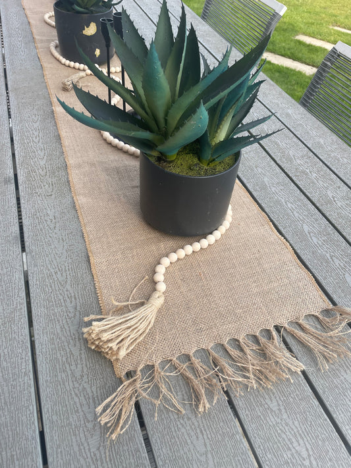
**Question:** How far away from the viewer does the green spiky leaf at [177, 58] sit? Measure in millimeters.
**Answer:** I'd say 829 millimetres.

**Question:** So how far is the wooden bead garland at [143, 316] from the black planter at [184, 199]? Measure in millimeters.
**Answer:** It comes to 197 millimetres.

**Question:** How far are pixel [140, 400] and the green spiky leaf at [177, 58] from each other? Measure in millimeters.
**Answer:** Straight line: 503 millimetres.

